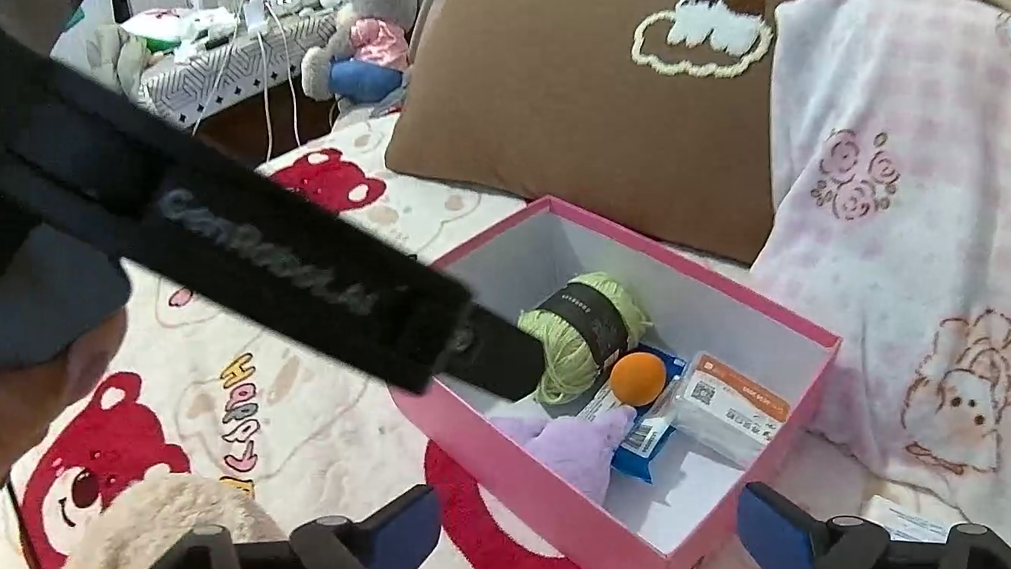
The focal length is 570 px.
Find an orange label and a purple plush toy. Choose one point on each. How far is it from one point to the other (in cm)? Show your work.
Orange label: pixel (766, 402), depth ≈ 38.3 cm
Purple plush toy: pixel (576, 447), depth ≈ 37.0 cm
Offset across the image ≈ 13.5 cm
Depth offset = 38.3 − 37.0 = 1.3 cm
Straight-line distance = √(offset across the image² + depth offset²) = √(13.5² + 1.3²) = 13.6 cm
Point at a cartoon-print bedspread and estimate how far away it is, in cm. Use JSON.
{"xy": [203, 391], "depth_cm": 47.2}
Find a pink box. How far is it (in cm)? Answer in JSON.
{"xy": [618, 543], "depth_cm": 29.3}
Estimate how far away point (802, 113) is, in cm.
38.6
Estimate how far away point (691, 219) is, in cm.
49.8
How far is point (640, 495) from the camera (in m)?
0.40
